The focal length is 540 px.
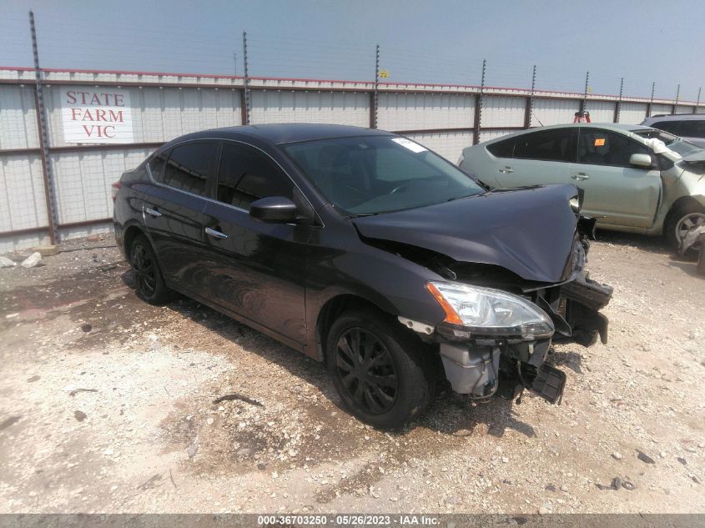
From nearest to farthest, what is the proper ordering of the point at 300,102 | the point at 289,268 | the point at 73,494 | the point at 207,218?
the point at 73,494 → the point at 289,268 → the point at 207,218 → the point at 300,102

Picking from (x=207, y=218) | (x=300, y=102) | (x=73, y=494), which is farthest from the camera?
(x=300, y=102)

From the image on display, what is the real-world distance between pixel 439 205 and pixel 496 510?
1.76 metres

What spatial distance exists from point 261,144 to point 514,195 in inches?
70.5

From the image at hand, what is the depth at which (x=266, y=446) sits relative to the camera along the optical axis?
308cm

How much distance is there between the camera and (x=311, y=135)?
4.01 meters

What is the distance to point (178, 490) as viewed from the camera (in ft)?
9.00

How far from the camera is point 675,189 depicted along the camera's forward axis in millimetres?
6906

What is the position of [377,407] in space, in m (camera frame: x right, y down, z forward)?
(0.15, 0.83, 3.13)

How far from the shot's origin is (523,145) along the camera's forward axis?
27.1ft

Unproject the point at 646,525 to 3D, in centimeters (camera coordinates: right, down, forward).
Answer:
(136, 121, 250)

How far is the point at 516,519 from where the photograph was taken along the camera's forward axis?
8.33 ft

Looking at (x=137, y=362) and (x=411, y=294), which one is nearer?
(x=411, y=294)

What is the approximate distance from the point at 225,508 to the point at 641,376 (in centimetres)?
294

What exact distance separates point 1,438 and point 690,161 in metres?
7.77

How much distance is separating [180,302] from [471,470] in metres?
3.56

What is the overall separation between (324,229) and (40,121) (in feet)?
19.3

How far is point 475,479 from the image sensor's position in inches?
110

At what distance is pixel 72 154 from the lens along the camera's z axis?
7668mm

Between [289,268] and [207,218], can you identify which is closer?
[289,268]

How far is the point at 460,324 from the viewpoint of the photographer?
264 cm

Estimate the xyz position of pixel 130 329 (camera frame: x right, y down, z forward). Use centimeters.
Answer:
(-196, 58, 475)

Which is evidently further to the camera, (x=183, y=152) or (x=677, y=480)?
(x=183, y=152)
